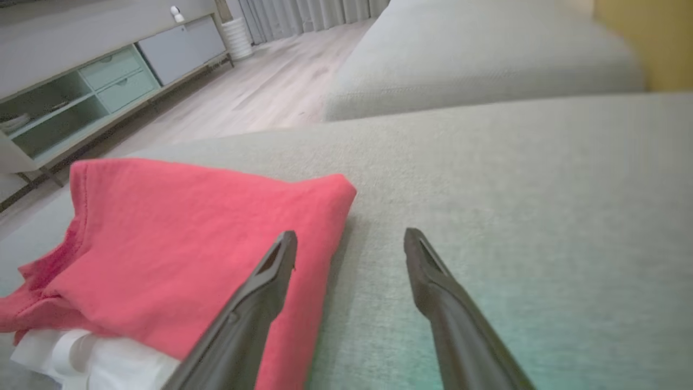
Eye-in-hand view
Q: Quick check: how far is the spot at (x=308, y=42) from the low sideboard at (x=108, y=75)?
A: 6.2ft
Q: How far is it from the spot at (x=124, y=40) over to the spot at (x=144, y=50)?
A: 1.4ft
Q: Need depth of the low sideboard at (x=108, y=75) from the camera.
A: 5.5ft
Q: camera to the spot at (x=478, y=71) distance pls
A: 1.4ft
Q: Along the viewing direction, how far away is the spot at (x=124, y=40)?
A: 6.7ft
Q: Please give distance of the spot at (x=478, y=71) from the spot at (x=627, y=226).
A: 1.3ft
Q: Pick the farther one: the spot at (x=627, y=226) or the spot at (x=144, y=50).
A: the spot at (x=144, y=50)
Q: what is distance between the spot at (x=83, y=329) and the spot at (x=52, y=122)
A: 7.2ft
